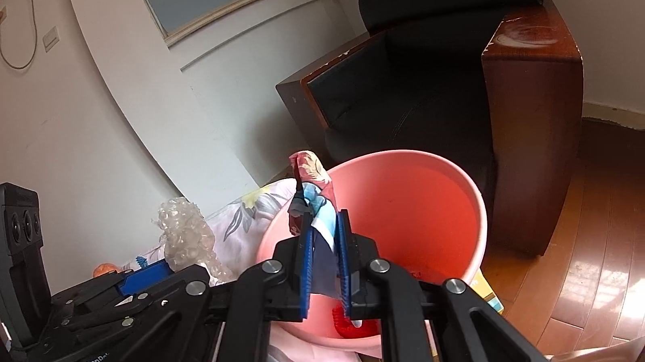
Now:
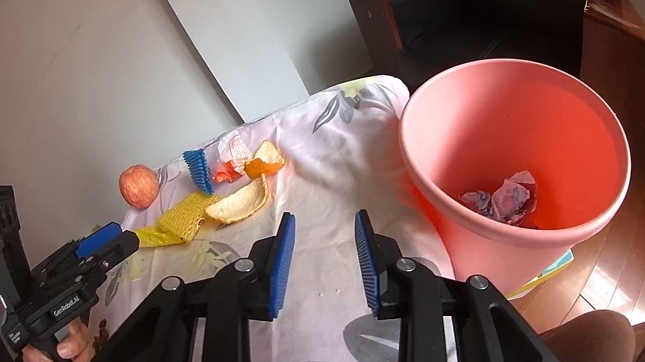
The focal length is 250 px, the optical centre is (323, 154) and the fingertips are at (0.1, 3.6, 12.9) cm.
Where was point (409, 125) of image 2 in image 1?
[268, 241]
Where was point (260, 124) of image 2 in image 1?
[189, 232]
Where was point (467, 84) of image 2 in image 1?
[347, 180]
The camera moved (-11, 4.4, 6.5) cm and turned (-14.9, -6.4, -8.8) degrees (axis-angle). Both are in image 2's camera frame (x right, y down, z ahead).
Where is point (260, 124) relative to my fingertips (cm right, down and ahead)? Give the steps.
Same point in image 1: (189, 232)
Lens distortion: too large to triangulate
Depth by eye ≈ 36.1 cm
Right of the camera ≈ -9.3 cm
Down from the camera ≈ -4.4 cm
From the fingertips = (right, down, depth) − fingertips = (-9.3, -4.4, 36.1) − (0.1, 3.6, 12.9) = (-9.4, -8.0, 23.2) cm
Between the fingers? no
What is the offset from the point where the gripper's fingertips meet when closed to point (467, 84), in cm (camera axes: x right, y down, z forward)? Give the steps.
Same point in image 1: (347, 180)
Lens distortion: too large to triangulate
Depth by eye ≈ 23.8 cm
Right of the camera ≈ 16.2 cm
Down from the camera ≈ -7.9 cm
From the fingertips = (right, down, depth) − fingertips = (16.2, -7.9, 23.8) − (0.1, 3.6, 12.9) = (16.1, -11.5, 10.9) cm
Between the fingers? no
